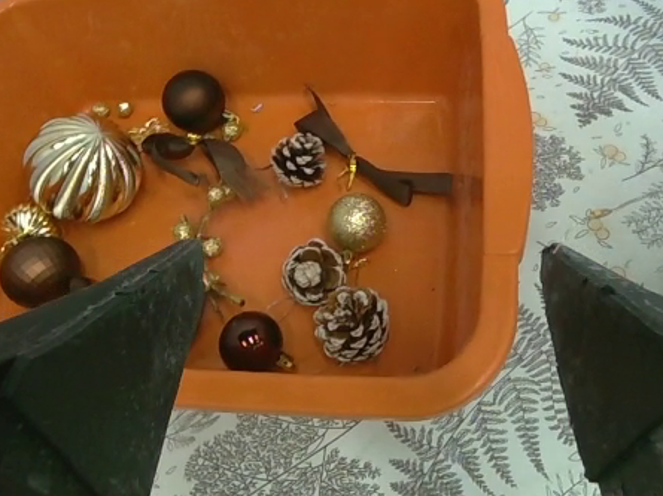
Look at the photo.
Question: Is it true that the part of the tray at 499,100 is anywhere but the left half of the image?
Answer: Yes

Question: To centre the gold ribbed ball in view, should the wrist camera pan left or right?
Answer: Left

